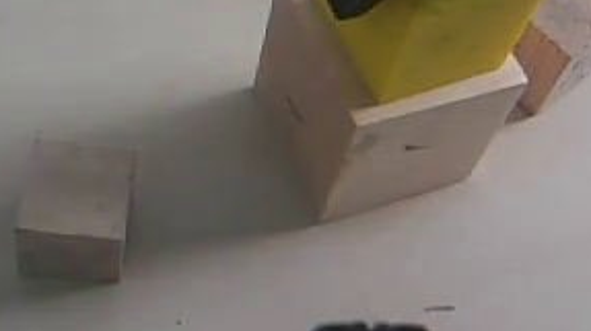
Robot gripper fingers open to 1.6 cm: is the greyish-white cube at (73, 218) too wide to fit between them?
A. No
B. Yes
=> B. Yes
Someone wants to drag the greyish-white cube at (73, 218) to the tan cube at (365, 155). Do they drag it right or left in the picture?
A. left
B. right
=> B. right
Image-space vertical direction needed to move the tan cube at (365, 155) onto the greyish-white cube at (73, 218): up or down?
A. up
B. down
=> B. down
